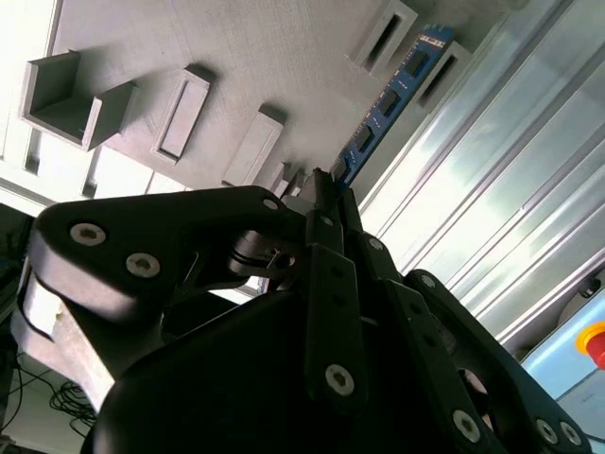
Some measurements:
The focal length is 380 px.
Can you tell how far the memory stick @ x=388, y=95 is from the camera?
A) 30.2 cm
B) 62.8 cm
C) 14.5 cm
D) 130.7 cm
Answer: C
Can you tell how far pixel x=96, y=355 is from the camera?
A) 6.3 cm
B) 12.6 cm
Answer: A
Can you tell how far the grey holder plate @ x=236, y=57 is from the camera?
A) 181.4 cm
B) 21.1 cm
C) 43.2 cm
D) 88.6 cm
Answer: B
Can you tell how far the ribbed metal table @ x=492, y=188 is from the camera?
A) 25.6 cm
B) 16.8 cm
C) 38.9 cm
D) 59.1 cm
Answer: A
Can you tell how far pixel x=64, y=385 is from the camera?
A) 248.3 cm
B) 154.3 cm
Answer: B
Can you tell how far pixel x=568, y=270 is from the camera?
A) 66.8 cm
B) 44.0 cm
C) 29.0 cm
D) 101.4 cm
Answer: C
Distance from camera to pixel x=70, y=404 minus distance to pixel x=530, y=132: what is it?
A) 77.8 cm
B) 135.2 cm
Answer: B
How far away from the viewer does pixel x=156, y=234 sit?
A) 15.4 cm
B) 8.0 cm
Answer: B
